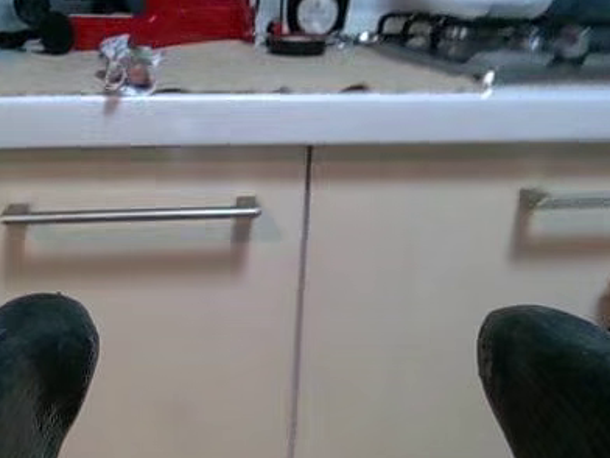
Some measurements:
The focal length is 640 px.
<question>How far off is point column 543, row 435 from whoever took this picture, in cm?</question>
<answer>Seen from the camera, point column 543, row 435 lies at a depth of 8.7 cm.</answer>
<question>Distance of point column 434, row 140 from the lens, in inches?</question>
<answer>Point column 434, row 140 appears at a camera distance of 21.1 in.</answer>
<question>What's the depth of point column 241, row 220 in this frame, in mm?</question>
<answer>The distance between the lens and point column 241, row 220 is 537 mm.</answer>
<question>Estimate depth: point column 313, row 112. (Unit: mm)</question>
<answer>Relative to the camera, point column 313, row 112 sits at a depth of 507 mm.</answer>
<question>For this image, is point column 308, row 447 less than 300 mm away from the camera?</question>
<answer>No.</answer>
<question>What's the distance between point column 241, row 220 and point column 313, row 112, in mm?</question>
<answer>The Euclidean distance from point column 241, row 220 to point column 313, row 112 measures 106 mm.</answer>
